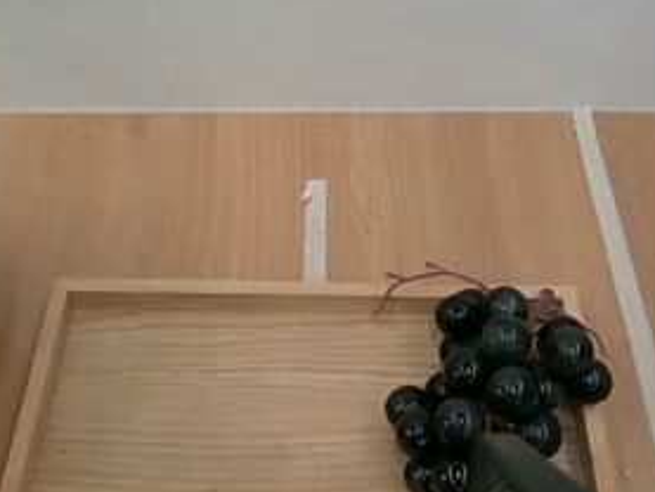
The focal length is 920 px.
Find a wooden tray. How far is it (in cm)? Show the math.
Location: (221, 450)
Edge pixels: (7, 458), (399, 462)
Apparent size = √((399 - 7)² + (462 - 458)²) = 392 px
Real size ≈ 17.3 cm
Depth = focal length × real size / apparent size = 920 × 17.3 / 392 = 40.6 cm
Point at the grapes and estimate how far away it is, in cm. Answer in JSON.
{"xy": [502, 382], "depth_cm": 37.3}
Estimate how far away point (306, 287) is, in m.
0.460
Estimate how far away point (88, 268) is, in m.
0.499
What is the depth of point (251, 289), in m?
0.459
